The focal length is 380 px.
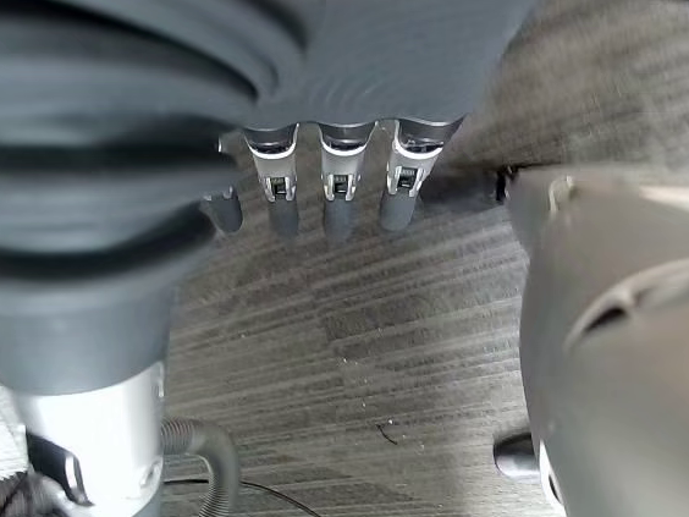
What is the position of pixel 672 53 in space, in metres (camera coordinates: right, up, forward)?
(0.358, 0.224, 0.471)

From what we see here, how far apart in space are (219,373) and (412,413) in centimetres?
35.8

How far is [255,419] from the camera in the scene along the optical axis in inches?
27.81

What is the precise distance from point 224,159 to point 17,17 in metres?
0.032

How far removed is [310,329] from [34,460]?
0.583 m

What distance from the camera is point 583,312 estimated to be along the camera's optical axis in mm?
184

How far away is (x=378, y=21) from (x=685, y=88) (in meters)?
0.571

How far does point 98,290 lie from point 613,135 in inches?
23.15

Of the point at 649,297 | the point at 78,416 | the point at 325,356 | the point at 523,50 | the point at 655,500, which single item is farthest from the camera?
the point at 325,356

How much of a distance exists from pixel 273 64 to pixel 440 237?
516mm

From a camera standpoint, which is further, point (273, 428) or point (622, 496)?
point (273, 428)

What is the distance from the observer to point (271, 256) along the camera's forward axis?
62.2 cm

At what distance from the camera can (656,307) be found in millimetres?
164

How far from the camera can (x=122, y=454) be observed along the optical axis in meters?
0.064

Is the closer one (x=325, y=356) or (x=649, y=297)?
(x=649, y=297)

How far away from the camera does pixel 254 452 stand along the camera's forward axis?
724 mm

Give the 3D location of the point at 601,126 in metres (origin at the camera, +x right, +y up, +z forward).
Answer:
(0.300, 0.153, 0.500)

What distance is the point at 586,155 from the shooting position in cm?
50.8

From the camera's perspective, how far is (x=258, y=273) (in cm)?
63.5

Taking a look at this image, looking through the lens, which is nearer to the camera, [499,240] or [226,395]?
[499,240]

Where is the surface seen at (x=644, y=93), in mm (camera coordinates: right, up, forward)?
(337, 185, 485)

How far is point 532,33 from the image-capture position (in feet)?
1.622

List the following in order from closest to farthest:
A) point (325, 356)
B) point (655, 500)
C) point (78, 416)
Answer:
1. point (78, 416)
2. point (655, 500)
3. point (325, 356)
